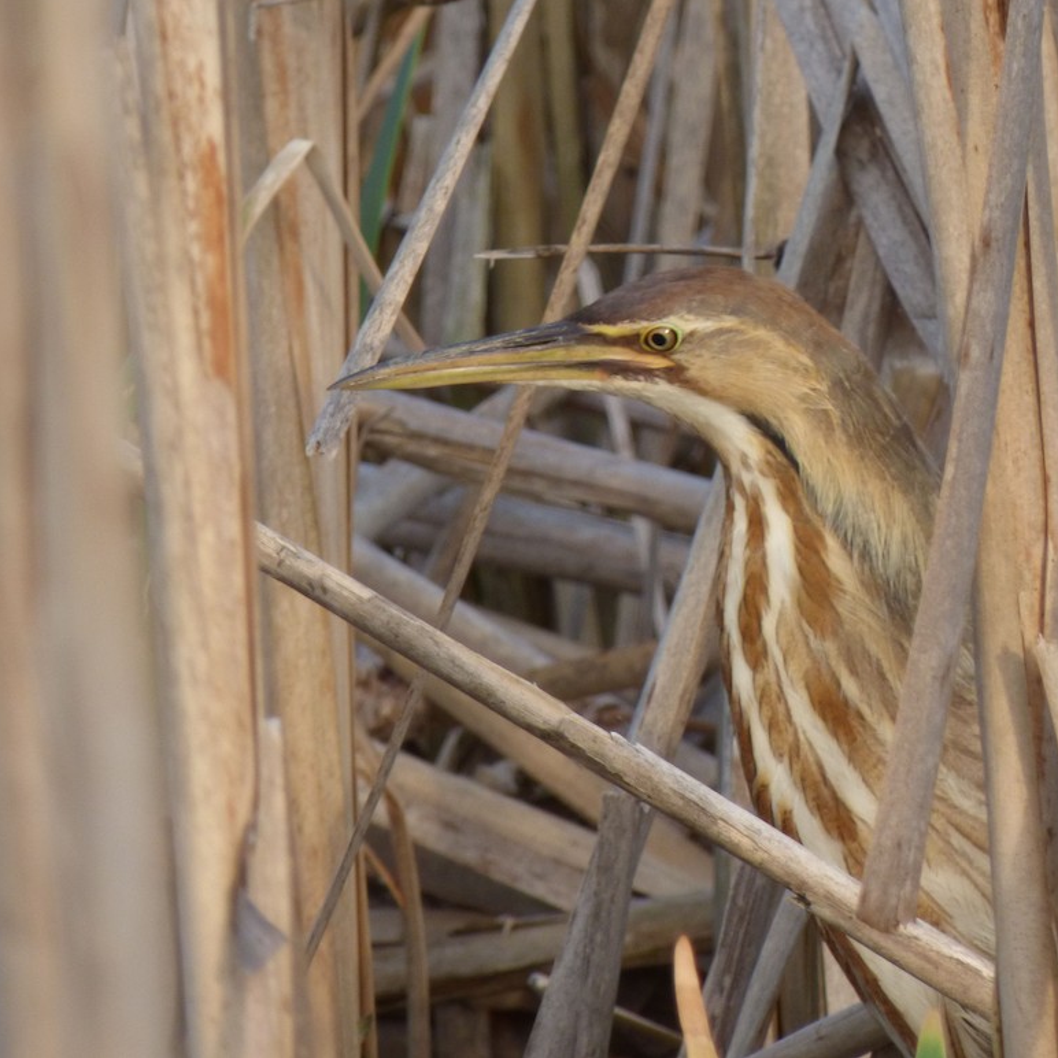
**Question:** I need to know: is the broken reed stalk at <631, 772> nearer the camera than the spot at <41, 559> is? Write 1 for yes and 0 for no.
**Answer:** 0

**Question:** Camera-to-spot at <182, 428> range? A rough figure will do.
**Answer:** roughly 69 centimeters

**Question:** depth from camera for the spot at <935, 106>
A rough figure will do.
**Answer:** roughly 83 centimeters

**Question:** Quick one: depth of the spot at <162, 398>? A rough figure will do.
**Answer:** roughly 69 centimeters

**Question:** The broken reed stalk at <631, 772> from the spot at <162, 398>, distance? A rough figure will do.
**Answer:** roughly 22 centimeters

